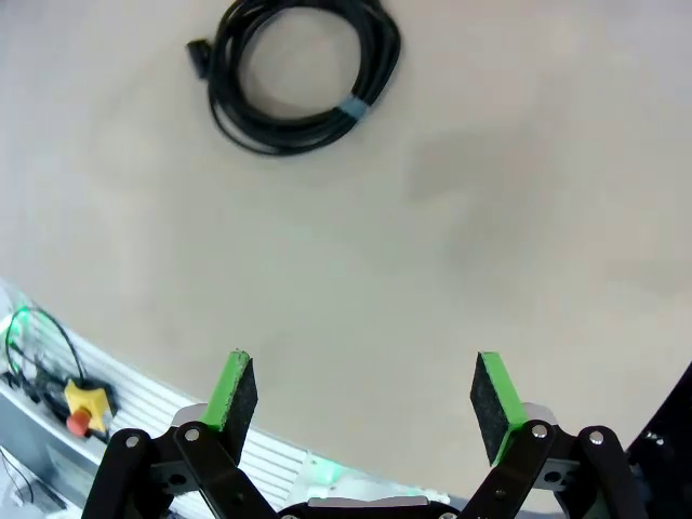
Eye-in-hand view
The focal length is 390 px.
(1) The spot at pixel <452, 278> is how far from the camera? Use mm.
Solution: approx. 283 mm
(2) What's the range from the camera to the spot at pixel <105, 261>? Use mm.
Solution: approx. 335 mm
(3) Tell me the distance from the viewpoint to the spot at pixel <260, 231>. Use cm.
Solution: approx. 29.8 cm
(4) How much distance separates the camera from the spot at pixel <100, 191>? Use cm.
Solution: approx. 31.2 cm
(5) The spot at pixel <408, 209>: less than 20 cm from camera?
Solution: no
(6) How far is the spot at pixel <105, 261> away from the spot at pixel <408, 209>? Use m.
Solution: approx. 0.286 m
